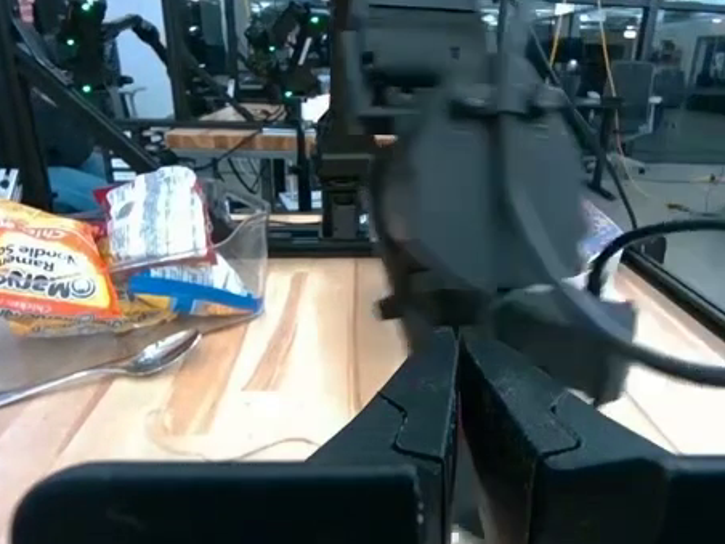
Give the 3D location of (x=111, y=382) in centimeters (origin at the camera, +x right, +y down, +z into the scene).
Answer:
(-19.3, 8.6, 42.6)

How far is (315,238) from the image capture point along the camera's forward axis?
0.692 m

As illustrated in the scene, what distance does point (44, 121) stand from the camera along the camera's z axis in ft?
2.247

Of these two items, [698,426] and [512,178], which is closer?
[512,178]

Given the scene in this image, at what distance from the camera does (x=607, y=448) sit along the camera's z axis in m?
0.058

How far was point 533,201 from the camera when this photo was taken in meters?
0.172

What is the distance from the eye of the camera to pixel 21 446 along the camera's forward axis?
361 mm

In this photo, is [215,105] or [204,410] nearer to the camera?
[204,410]

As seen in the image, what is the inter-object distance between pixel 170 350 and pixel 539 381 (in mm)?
420

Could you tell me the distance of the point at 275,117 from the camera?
72.66 inches

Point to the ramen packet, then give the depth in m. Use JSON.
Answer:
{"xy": [10, 270], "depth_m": 0.408}

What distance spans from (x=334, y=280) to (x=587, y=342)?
0.463 meters

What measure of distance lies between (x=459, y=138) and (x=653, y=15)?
17.194 feet

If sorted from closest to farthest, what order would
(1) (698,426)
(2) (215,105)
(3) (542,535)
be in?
(3) (542,535) → (1) (698,426) → (2) (215,105)

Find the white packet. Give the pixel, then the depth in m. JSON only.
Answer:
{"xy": [156, 214], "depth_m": 0.495}

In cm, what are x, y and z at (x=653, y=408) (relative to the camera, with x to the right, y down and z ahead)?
(22.2, 10.4, 37.7)

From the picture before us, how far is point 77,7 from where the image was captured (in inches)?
64.47

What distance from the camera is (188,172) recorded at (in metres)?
0.535

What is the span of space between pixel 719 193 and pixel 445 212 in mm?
5117
